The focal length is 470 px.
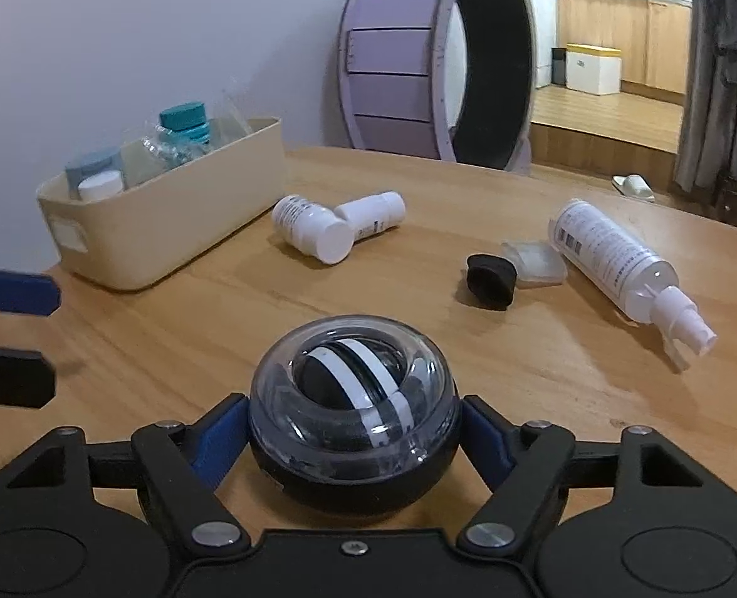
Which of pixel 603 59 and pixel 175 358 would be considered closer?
pixel 175 358

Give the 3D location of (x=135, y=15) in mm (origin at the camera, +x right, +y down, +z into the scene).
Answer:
(-458, -562, 719)

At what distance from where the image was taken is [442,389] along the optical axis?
128 mm

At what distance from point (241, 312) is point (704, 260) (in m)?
0.323

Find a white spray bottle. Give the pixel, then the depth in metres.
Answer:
[616,261], 0.228 metres

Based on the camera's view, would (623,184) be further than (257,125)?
Yes

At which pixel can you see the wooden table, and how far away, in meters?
[217, 324], 0.256 meters

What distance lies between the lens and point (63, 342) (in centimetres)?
24.9

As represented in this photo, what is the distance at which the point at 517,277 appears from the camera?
263 millimetres

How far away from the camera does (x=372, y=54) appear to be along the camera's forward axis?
102.5 centimetres

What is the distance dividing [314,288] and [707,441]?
0.230 m

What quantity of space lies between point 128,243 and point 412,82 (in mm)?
902

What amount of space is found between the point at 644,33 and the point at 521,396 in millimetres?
3446

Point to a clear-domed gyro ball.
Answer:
(355, 374)

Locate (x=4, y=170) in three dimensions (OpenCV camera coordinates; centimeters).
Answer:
(-64.7, -22.6, 62.3)

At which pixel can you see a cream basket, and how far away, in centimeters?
(166, 242), 28.8 centimeters

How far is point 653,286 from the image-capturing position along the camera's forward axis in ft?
0.700

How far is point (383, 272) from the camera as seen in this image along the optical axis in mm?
291

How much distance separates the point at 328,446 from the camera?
0.116 metres

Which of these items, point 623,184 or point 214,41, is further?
point 623,184

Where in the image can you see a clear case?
[536, 261]

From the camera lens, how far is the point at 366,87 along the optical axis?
3.529 feet
